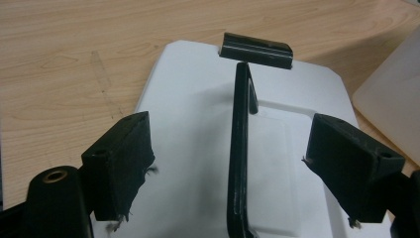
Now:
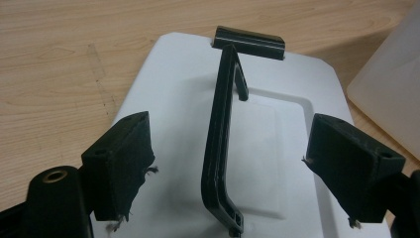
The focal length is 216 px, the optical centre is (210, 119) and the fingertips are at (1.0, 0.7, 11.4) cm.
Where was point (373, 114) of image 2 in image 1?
[378, 122]
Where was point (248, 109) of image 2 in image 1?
[258, 122]
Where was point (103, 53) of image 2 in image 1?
[107, 60]
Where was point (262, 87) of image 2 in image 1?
[271, 99]
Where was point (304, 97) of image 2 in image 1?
[312, 109]
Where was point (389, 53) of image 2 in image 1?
[398, 65]
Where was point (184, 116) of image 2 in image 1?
[197, 132]
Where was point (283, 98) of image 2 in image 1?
[292, 110]
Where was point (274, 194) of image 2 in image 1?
[287, 211]
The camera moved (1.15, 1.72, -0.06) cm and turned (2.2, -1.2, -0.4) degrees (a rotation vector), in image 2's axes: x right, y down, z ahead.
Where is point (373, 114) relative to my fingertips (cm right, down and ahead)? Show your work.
Same point in image 1: (378, 122)
Lens distortion: small
With the camera's turn undone = (378, 122) rotated by (-2.2, 1.2, 0.4) degrees = (386, 132)
Parallax in y = 132 - 114 = 18 px
Pixels from centre = 132 - 119 = 13 px
Depth = (focal length × move down - pixels from centre × move ahead) / parallax = (216 × 1.72 - 13 × (-0.06)) / 18 = (371.52 - (-0.78)) / 18 = 372.3 / 18 = 20.7 cm
Right of the camera ≈ 15.9 cm
Down from the camera ≈ -0.5 cm
Offset = (right, down, depth) - fingertips = (15.9, -0.5, 20.7) - (1.0, 0.7, 11.4) = (14.9, -1.2, 9.3) cm
Between the fingers? no
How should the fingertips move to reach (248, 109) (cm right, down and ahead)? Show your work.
Same point in image 1: (258, 122)
Lens distortion: small
With the camera's turn undone = (258, 122) rotated by (-2.2, 1.2, 0.4) degrees = (263, 131)
Parallax in y = 131 - 109 = 22 px
Pixels from centre = 131 - 119 = 12 px
Depth = (focal length × move down - pixels from centre × move ahead) / parallax = (216 × 1.72 - 12 × (-0.06)) / 22 = (371.52 - (-0.72)) / 22 = 372.24 / 22 = 16.9 cm
Right of the camera = (x - centre x) × depth / focal length = (248 - 210) × 16.9 / 216 = 3.0 cm
Down from the camera = (y - centre y) × depth / focal length = (109 - 119) × 16.9 / 216 = -0.8 cm
Offset = (right, down, depth) - fingertips = (3.0, -0.8, 16.9) - (1.0, 0.7, 11.4) = (2.0, -1.5, 5.5) cm
Between the fingers? no
